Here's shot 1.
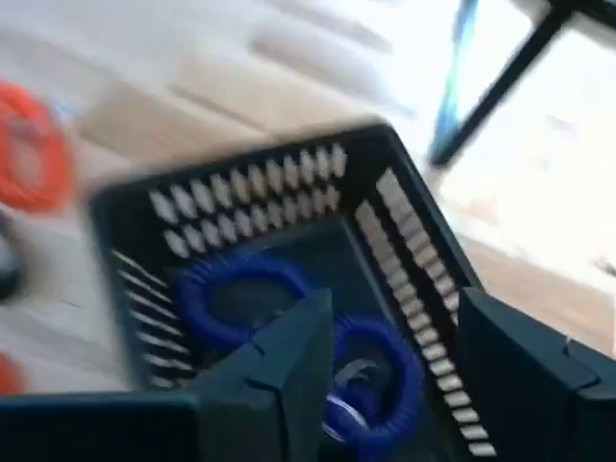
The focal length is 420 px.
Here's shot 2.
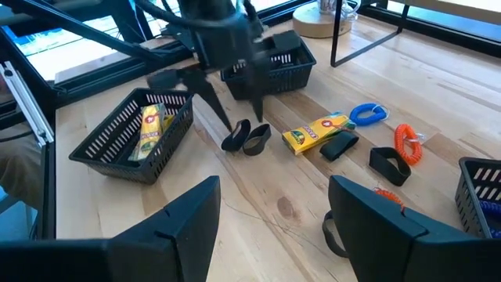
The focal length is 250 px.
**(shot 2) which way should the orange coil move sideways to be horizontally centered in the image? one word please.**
left

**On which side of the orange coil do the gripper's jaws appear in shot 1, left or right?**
right

